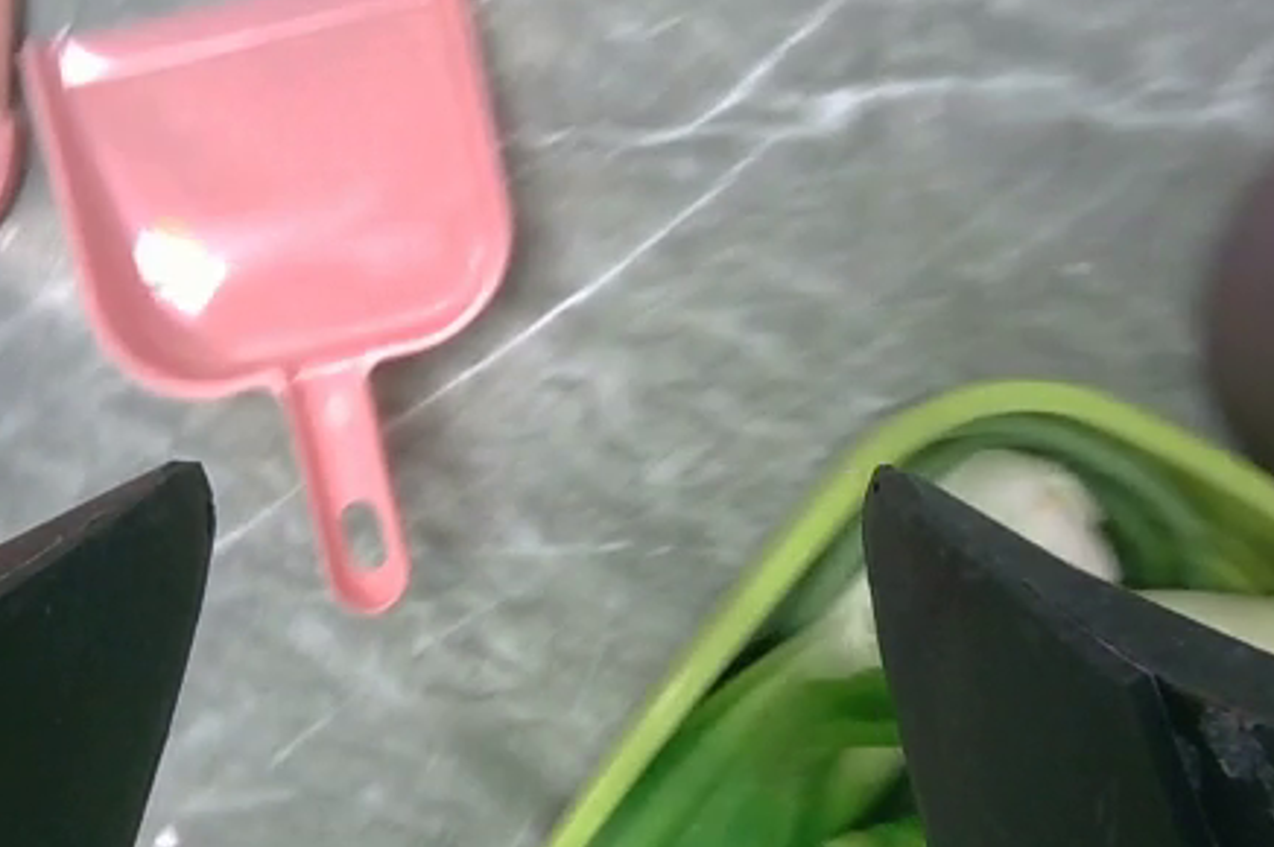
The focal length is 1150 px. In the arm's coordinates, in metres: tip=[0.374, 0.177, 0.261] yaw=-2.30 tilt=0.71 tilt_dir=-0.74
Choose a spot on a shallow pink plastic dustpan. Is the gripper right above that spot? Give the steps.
Shallow pink plastic dustpan: at (276, 165)
Where the gripper would land: (557, 288)
Error right in the picture ≈ -0.094 m
Error up in the picture ≈ 0.042 m
Picture right, in the arm's axes = (cos(yaw), sin(yaw)) = (cos(-2.30), sin(-2.30)) = (-0.666, -0.746)
Picture up, in the arm's axes = (-sin(yaw), cos(yaw)) = (0.746, -0.666)
Move = error right · picture right + error up · picture up = -0.094 · (-0.666, -0.746) + 0.042 · (0.746, -0.666) = (0.094, 0.042) m
Target = tip + move = (0.374, 0.177) + (0.094, 0.042) = (0.468, 0.219) m
Distance to move = √(0.094² + 0.042²) = 0.103 m
Lined up (within 0.02 m)? 0.103 ≥ 0.02, so no
